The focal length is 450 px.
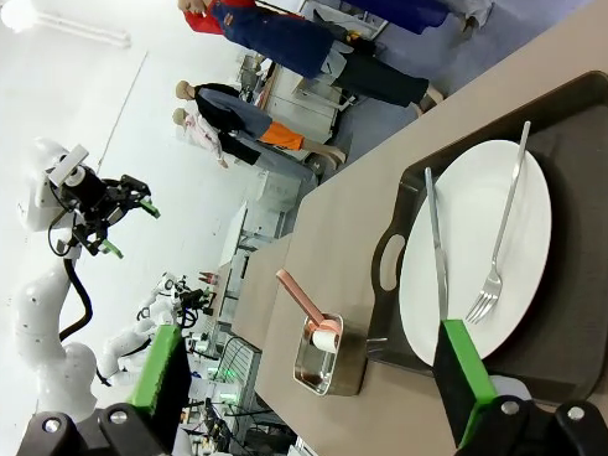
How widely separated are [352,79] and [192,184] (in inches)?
123.87

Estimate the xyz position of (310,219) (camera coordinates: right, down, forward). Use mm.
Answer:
(17, -22, 1215)

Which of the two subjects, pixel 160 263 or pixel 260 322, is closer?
pixel 260 322

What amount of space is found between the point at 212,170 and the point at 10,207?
7.757 feet

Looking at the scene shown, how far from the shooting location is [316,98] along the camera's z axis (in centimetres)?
409.8

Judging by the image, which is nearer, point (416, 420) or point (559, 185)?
point (559, 185)

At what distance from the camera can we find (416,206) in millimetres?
637

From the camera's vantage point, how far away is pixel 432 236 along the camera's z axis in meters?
0.555

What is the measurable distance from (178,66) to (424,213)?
5.002 meters

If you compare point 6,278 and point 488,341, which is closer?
point 488,341

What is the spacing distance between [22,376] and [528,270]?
523.5 centimetres

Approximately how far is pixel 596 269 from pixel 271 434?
8.046 feet

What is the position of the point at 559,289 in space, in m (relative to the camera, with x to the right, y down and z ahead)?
(0.225, 0.056, 0.352)

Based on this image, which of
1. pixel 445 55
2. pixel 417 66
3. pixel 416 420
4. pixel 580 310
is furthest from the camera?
pixel 417 66

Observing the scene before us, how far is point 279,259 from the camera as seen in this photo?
2354 mm

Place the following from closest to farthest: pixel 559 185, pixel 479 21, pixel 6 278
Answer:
1. pixel 559 185
2. pixel 479 21
3. pixel 6 278

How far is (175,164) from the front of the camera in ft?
16.007

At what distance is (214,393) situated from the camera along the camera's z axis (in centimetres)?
230.8

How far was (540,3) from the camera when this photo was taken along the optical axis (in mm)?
1662

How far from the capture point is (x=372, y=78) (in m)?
2.187

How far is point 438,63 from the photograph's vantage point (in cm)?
249.2

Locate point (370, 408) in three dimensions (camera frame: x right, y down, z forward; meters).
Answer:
(0.093, 0.256, 0.599)

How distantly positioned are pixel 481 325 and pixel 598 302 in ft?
0.433
